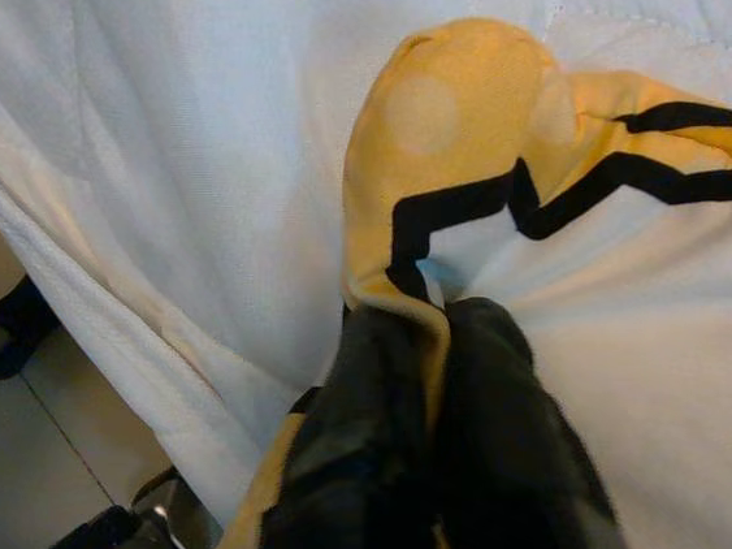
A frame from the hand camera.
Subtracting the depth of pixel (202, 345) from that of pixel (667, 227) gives -2.8 cm.
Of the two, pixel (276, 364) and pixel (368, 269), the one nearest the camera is pixel (368, 269).
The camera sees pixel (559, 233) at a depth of 9.6 cm.
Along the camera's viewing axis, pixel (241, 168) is 11.1 cm out.
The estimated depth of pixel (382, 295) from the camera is 7.7 cm.
